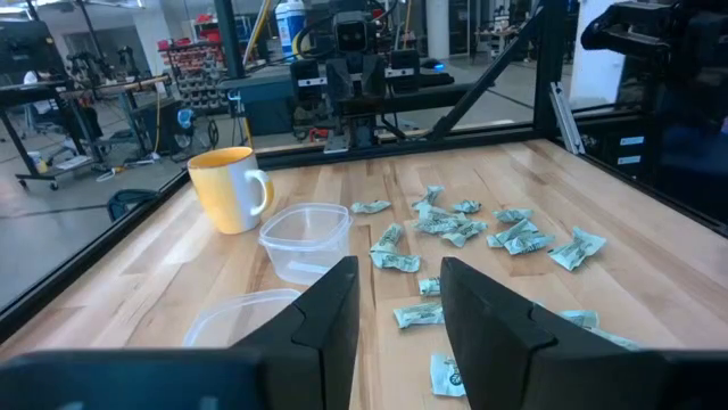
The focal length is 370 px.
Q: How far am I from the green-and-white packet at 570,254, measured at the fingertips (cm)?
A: 24.3 centimeters
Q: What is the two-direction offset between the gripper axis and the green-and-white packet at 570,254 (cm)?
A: right 15.3 centimeters, down 8.1 centimeters
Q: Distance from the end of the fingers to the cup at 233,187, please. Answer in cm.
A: 30.1 centimeters
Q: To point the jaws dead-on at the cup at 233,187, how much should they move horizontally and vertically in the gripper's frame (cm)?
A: left 14.5 centimeters, down 5.1 centimeters
